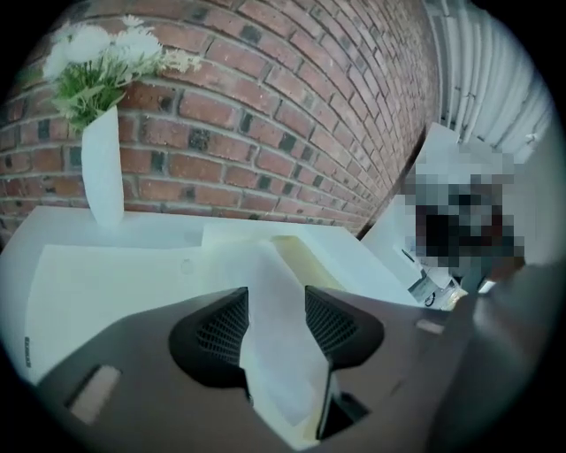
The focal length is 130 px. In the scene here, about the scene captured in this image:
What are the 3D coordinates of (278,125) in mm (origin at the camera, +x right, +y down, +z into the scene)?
(-6, -224, 259)

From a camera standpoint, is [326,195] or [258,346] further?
[326,195]

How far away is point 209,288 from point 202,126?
27.8 centimetres

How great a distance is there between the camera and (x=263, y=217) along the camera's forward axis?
1.376 feet

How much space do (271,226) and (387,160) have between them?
2.672 ft

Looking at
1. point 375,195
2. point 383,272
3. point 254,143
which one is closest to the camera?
point 254,143

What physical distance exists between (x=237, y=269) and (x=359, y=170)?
0.621m

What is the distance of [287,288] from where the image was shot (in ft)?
0.726

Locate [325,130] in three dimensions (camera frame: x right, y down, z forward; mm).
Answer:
(125, -267, 322)

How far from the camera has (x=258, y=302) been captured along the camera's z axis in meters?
0.182

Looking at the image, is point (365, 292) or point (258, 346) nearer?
point (258, 346)

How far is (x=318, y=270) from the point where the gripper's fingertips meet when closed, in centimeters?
18.3

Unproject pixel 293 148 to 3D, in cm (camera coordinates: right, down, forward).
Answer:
(3.2, -19.8, 31.6)

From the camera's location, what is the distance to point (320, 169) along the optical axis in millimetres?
411

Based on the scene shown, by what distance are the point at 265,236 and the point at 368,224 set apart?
4.199 ft

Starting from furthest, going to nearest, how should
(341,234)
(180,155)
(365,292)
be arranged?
(341,234) → (365,292) → (180,155)

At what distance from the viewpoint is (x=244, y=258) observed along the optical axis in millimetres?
240

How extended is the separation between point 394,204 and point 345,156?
0.888 metres

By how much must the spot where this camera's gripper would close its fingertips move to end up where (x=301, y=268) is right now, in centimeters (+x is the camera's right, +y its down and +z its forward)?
(3.4, 3.8, 15.7)

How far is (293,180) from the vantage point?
387 millimetres

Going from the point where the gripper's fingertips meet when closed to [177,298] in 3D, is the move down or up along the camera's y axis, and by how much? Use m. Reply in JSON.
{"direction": "down", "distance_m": 0.044}

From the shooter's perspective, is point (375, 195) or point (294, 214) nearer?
point (294, 214)

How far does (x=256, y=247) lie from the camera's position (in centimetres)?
26.8

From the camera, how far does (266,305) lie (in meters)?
0.181

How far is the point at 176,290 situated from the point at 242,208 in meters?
0.256

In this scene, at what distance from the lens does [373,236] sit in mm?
1074

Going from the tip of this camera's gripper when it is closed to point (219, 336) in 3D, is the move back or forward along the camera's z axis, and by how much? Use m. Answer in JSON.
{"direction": "back", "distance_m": 0.049}
